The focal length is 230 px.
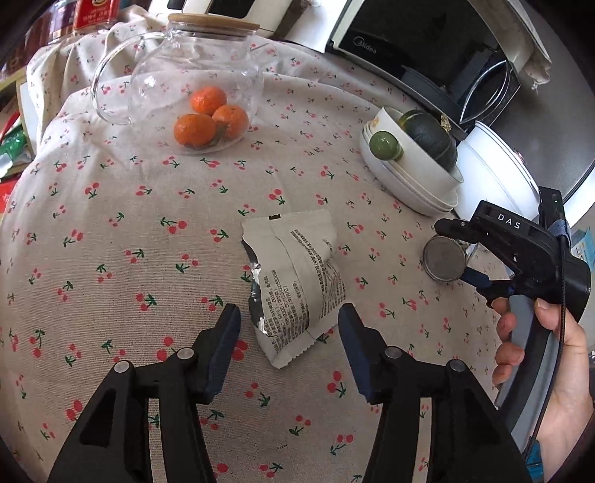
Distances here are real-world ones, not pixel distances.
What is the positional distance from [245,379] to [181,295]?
0.191ft

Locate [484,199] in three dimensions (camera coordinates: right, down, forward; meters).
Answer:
(0.331, -0.088, 0.278)

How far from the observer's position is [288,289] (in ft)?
0.39

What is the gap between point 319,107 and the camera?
0.31 metres

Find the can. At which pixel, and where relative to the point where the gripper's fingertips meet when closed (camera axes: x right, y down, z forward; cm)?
(444, 258), offset (14.8, -2.7, 5.3)

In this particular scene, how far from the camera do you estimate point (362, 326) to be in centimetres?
9.2

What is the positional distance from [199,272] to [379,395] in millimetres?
112

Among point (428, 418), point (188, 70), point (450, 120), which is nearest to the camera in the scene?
point (428, 418)

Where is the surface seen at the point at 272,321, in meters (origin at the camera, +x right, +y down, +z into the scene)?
(-0.010, 0.036, 0.114)

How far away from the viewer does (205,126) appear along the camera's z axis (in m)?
0.17

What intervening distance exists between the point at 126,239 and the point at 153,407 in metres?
0.10

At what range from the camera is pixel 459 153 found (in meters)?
0.32

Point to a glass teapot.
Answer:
[193,74]

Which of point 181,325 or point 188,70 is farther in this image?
point 188,70

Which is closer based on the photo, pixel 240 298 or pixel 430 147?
pixel 240 298

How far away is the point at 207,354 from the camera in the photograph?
73 millimetres

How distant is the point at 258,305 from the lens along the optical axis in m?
0.12

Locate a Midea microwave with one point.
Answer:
(409,52)

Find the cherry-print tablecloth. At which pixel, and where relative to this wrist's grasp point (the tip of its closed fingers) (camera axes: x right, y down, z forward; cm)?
(130, 223), offset (-10.5, -5.3, -0.8)

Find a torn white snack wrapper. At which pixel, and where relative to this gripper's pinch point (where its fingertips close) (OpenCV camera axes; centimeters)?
[298,275], offset (0.4, -2.1, -0.6)

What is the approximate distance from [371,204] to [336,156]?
8.4cm

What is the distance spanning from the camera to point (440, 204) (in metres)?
0.23
